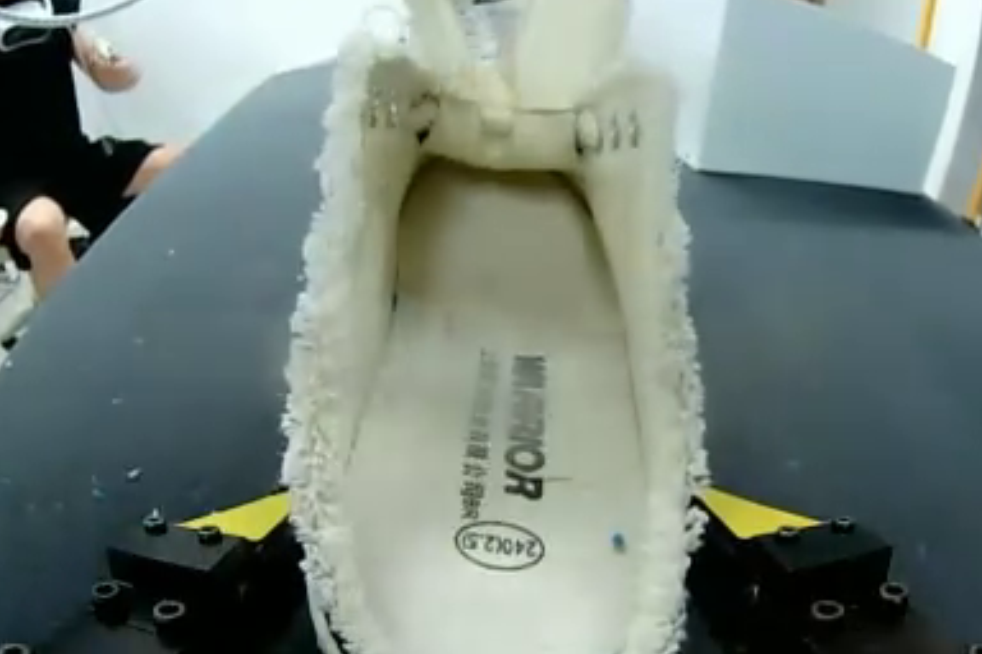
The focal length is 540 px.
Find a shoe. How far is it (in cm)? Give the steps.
Pixel: (497, 433)
Endpoints: (289, 357), (693, 345)
Apparent size = √((693 − 289)² + (357 − 345)²) = 404 px
True size ≈ 7.8 cm
Distance from the camera = focal length × true size / apparent size = 540 × 7.8 / 404 = 10.4 cm
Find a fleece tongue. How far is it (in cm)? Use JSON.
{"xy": [515, 24], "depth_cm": 15.8}
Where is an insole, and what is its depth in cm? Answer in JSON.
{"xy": [492, 496], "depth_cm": 10.2}
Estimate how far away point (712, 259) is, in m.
0.255
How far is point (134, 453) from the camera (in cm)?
13.1
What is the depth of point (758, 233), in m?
0.284
